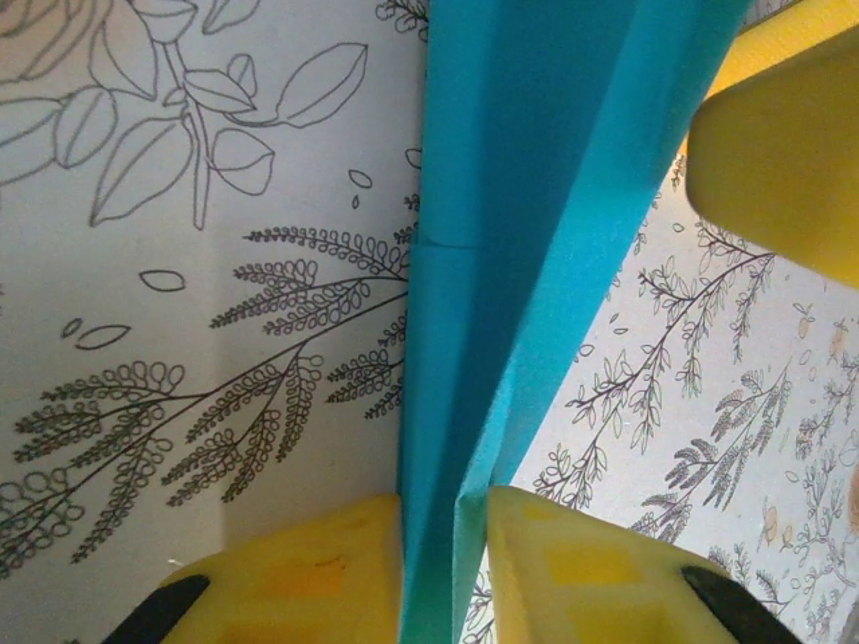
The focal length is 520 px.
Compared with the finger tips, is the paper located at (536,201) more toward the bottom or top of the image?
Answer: top
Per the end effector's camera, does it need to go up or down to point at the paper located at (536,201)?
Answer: up
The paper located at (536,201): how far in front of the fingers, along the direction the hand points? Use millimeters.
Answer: ~28 millimeters
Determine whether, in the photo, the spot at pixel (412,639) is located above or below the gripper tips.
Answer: below
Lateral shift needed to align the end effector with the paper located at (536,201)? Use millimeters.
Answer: right by 17 millimeters
